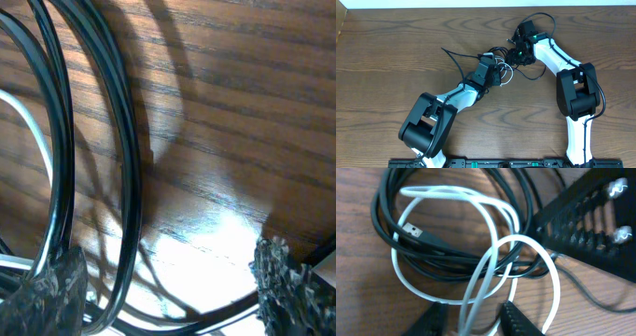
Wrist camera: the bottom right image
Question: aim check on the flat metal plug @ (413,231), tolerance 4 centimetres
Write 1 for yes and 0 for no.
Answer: 0

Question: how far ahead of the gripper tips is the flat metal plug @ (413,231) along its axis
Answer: about 1.7 inches

